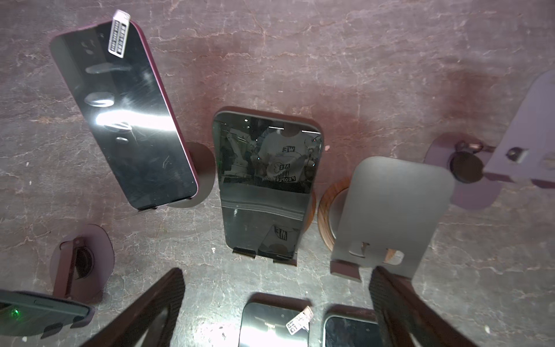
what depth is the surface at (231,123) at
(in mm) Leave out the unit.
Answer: 119
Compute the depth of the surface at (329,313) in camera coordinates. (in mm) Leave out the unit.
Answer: 209
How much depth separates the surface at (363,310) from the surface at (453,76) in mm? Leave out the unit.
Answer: 47
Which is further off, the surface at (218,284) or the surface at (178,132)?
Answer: surface at (218,284)
